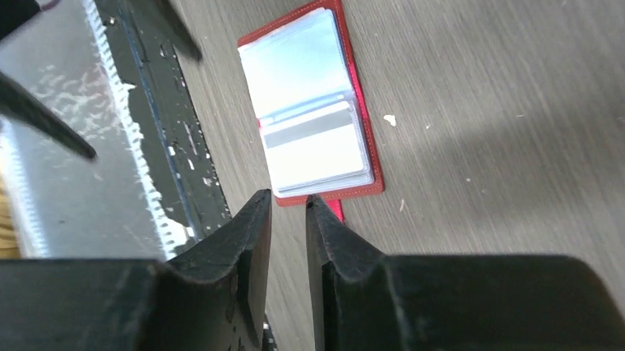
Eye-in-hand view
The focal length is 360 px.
L/R offset from the gripper to the red card holder at pixel 328,2: 3.0cm to the right
the red card holder at pixel 328,2 forward separation from fingertips along the approach axis: 18.7cm
